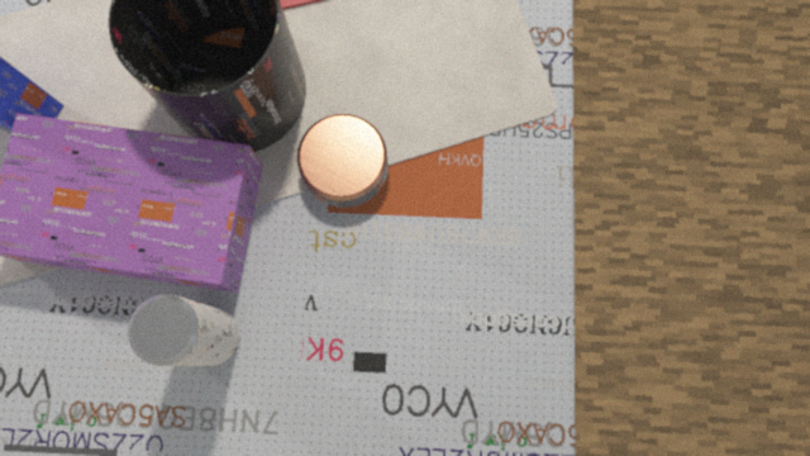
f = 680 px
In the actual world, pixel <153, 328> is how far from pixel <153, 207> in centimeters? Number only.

13

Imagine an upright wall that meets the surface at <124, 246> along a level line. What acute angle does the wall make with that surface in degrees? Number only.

90

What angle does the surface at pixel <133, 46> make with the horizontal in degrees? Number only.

90

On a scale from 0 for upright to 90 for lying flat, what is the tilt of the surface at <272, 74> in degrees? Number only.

0

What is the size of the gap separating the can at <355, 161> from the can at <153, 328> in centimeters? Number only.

14

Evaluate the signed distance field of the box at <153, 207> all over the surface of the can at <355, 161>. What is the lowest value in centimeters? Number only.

4

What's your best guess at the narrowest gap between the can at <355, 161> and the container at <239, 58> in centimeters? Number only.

2

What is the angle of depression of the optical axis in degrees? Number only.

78

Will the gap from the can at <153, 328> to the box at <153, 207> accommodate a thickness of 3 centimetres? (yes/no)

No

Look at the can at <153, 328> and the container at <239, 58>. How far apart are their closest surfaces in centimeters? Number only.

15

